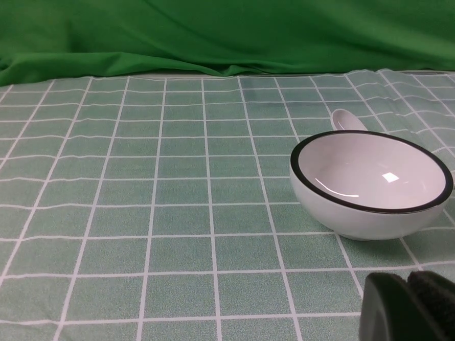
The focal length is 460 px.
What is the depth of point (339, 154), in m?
0.377
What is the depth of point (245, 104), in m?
0.543
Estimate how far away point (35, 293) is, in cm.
29.9
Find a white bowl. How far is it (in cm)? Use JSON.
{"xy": [371, 184], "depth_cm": 36.4}
